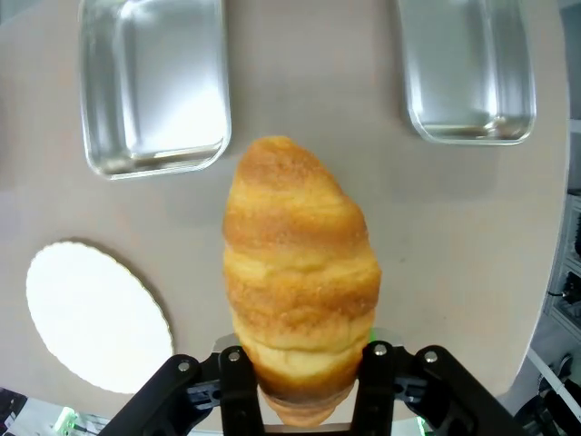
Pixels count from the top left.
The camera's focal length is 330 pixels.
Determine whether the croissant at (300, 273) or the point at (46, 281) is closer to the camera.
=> The croissant at (300, 273).
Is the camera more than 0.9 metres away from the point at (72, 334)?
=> Nope.
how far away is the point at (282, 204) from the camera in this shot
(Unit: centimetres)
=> ~9.5 centimetres.
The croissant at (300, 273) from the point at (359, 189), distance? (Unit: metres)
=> ~0.220 metres.
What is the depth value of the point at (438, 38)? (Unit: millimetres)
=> ~254 millimetres.
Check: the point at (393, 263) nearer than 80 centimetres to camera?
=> Yep.
